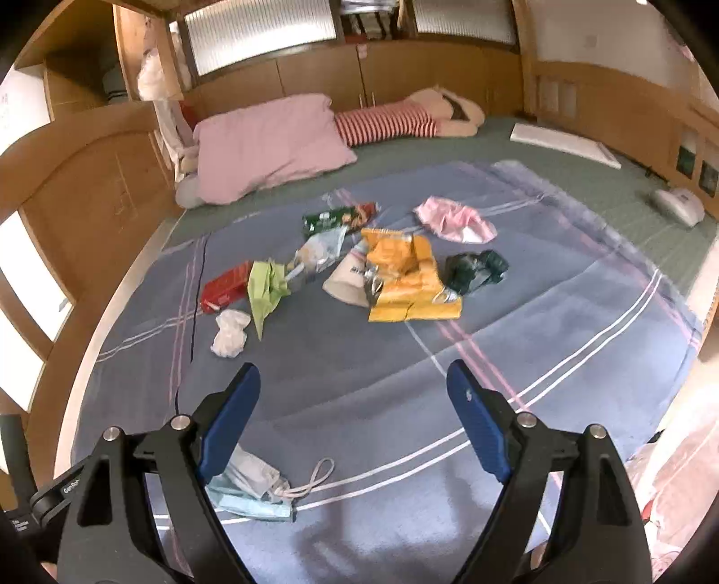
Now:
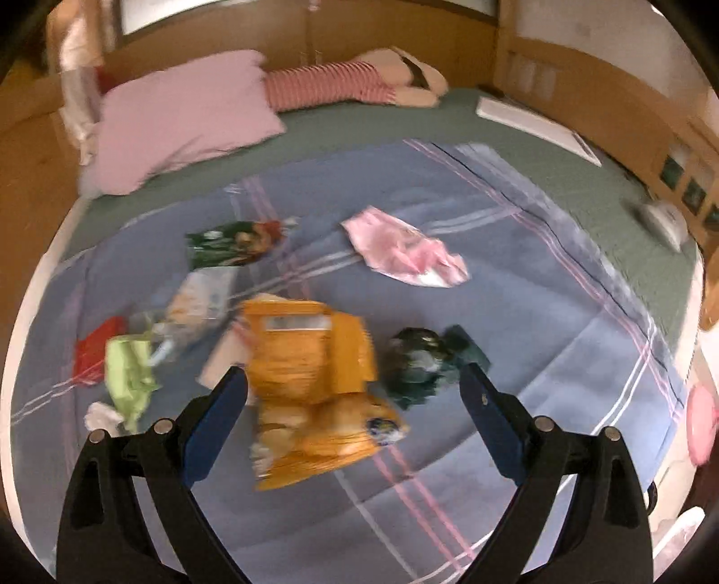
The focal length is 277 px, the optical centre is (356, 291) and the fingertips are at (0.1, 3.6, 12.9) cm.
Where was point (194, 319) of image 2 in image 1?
[314, 262]
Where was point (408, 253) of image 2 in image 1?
[454, 216]
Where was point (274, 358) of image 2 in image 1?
[383, 249]
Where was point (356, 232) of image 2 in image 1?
[422, 213]
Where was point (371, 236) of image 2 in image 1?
[432, 212]
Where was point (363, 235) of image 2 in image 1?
[426, 214]
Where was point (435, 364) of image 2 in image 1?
[473, 261]
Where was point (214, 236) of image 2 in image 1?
[324, 217]
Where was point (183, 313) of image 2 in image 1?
[305, 259]
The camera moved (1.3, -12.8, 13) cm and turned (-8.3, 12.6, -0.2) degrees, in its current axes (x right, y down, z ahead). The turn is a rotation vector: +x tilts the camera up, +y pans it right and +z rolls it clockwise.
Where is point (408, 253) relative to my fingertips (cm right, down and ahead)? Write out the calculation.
Match in image 1: (454, 216)
Lens distortion: too large to triangulate
Depth by eye ≈ 24.5 cm
Right of the camera = (x - centre x) * depth / focal length = (408 - 356) * 24.5 / 277 = 4.6 cm
Down from the camera = (y - centre y) * depth / focal length = (253 - 291) * 24.5 / 277 = -3.4 cm
Offset = (right, down, depth) - fingertips = (4.6, -3.4, 24.5) - (0.1, 3.6, 12.9) = (4.5, -7.0, 11.6) cm
Between the fingers? no
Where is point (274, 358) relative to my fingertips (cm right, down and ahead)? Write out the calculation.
Match in image 1: (383, 249)
Lens distortion: small
Corrected for the turn = (383, 249) rotated by (8.3, -12.6, 0.2) degrees = (322, 206)
Disparity in y = 206 - 358 = -152 px
Pixels from centre = 206 - 291 = -85 px
Depth = (focal length * move down - pixels from centre * move ahead) / disparity = (277 * (-12.8) - (-85) * 13) / (-152) = (-3545.6 - (-1105)) / (-152) = -2440.6 / (-152) = 16.1 cm
Right of the camera ≈ -5.0 cm
Down from the camera ≈ 4.1 cm
Offset = (right, down, depth) - fingertips = (-5.0, 4.1, 16.1) - (0.1, 3.6, 12.9) = (-5.1, 0.5, 3.2) cm
Between the fingers? no
